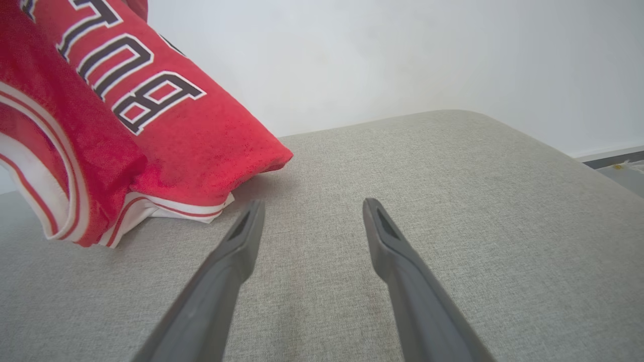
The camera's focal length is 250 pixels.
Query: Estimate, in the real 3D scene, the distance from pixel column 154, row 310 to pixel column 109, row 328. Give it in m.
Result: 0.032m
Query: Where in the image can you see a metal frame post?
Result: I'd need a view that shows the metal frame post, and this one doesn't.
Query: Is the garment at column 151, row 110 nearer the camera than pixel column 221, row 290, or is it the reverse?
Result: pixel column 221, row 290
